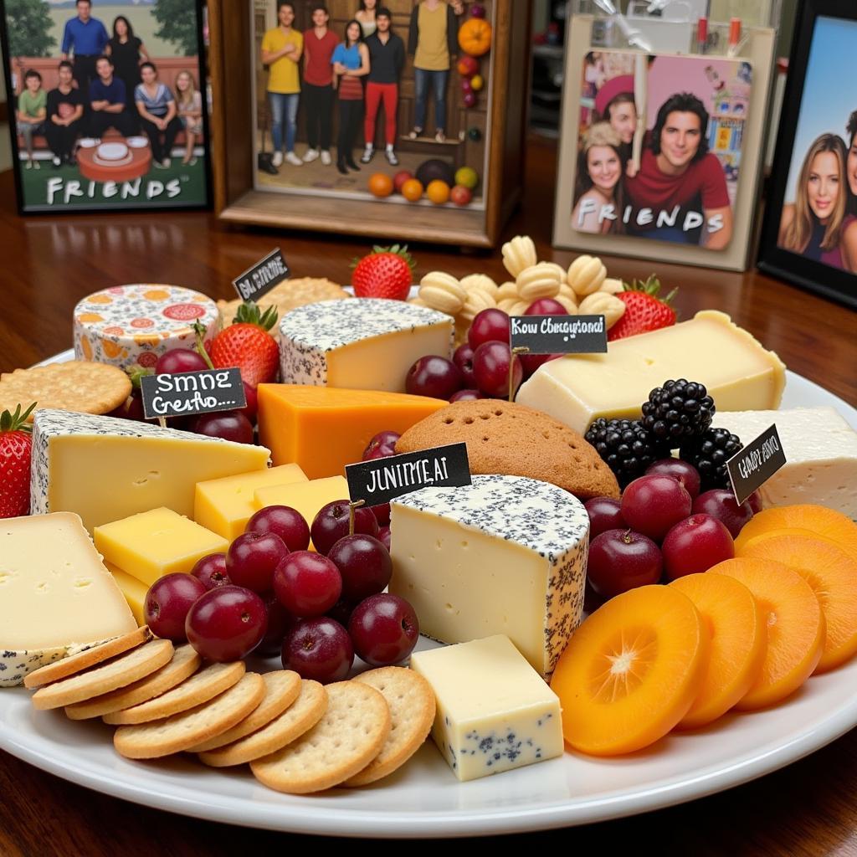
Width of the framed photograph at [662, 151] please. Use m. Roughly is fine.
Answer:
0.13 meters
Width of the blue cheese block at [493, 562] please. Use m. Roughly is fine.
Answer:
0.08 meters
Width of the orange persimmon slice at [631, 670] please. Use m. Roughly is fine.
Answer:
0.07 meters
